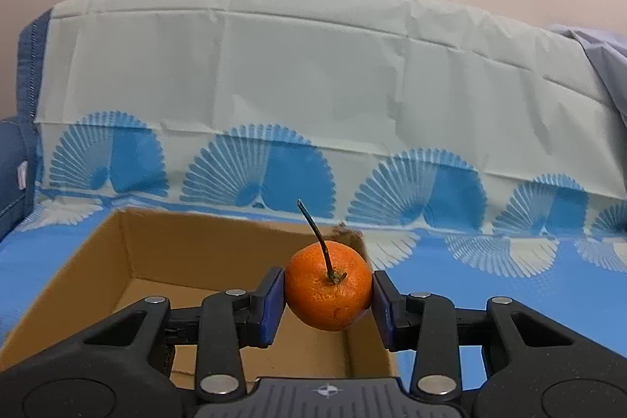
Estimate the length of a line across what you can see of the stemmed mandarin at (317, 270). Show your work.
True size ≈ 3.1 cm
Edge pixels: (287, 304), (342, 243)
Size in the image = √((342 − 287)² + (304 − 243)²) = 82 px
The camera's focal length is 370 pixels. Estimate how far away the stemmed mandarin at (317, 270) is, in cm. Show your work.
Distance = focal length × true size / size in the image = 370 × 3.1 / 82 = 14.0 cm
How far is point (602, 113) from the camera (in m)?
0.662
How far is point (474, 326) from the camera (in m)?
0.089
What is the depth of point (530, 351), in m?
0.062
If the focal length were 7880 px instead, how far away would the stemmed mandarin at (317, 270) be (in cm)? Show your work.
Distance = focal length × true size / size in the image = 7880 × 3.1 / 82 = 297.9 cm
